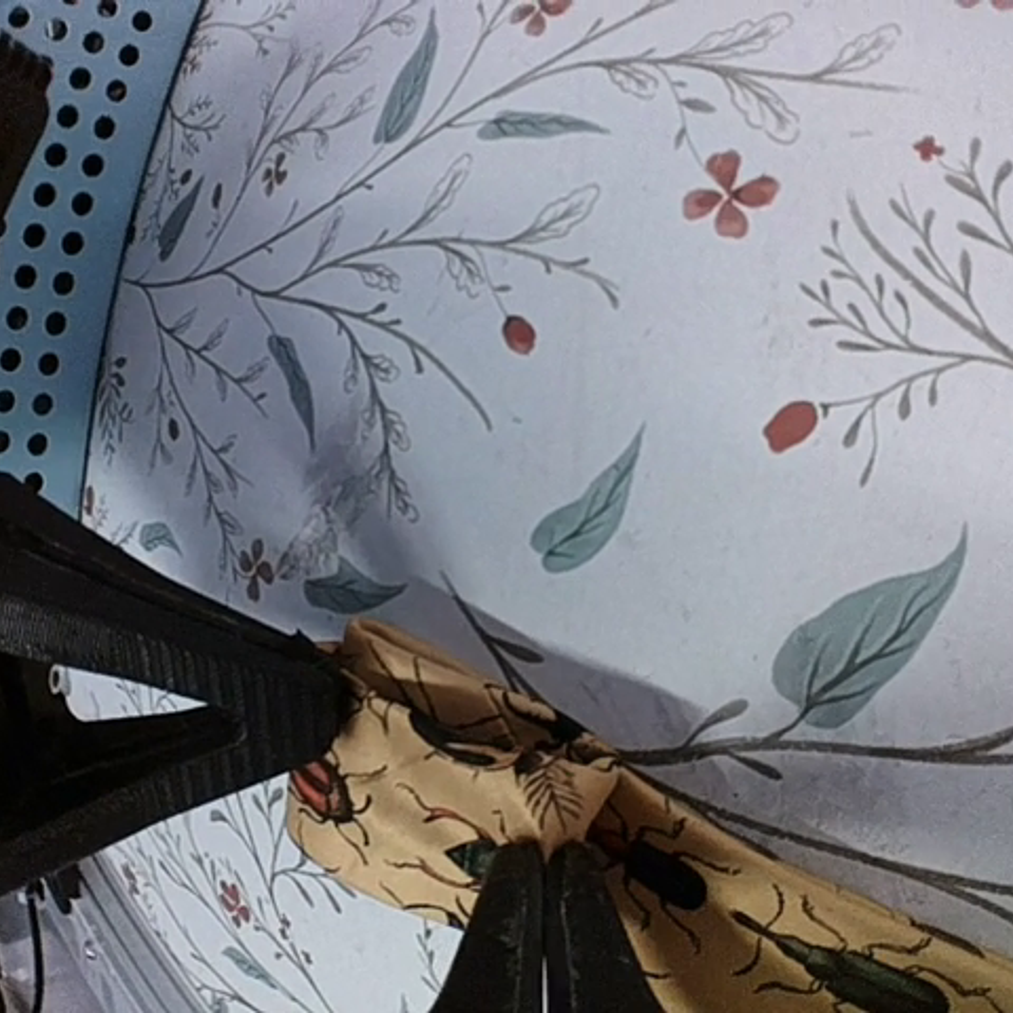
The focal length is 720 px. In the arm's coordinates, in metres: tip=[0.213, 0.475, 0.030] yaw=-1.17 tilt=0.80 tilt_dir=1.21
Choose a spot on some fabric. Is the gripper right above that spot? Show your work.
Fabric: pixel (469, 792)
Where the gripper would land: (606, 834)
Error right in the image ≈ -0.009 m
Error up in the image ≈ 0.012 m
Image right, in the arm's axes = (cos(yaw), sin(yaw)) = (cos(-1.17), sin(-1.17)) = (0.390, -0.921)
Image up, in the arm's axes = (-sin(yaw), cos(yaw)) = (0.921, 0.390)
Move = error right · image right + error up · image up = -0.009 · (0.390, -0.921) + 0.012 · (0.921, 0.390) = (0.008, 0.013) m
Goal = tip + move = (0.213, 0.475) + (0.008, 0.013) = (0.221, 0.488) m
Distance to move = √(0.008² + 0.013²) = 0.015 m
Lined up (within 0.02 m)? 0.015 < 0.02, so yes
